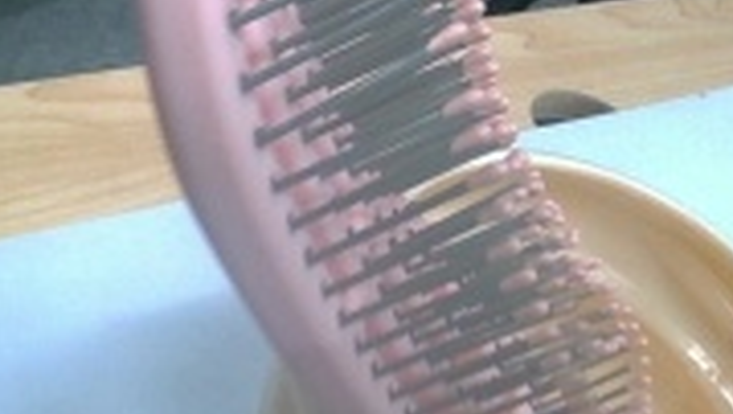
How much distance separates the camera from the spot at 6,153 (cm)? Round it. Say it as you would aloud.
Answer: thirty-one centimetres
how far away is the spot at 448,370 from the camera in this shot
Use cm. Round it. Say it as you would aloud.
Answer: ten centimetres
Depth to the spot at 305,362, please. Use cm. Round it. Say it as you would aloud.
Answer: nine centimetres
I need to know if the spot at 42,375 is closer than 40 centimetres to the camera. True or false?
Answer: true
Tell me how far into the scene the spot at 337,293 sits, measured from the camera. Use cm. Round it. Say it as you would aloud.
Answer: nine centimetres
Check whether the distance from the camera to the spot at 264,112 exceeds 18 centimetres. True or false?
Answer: false
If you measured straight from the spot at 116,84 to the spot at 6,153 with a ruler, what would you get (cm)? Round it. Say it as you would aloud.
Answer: six centimetres
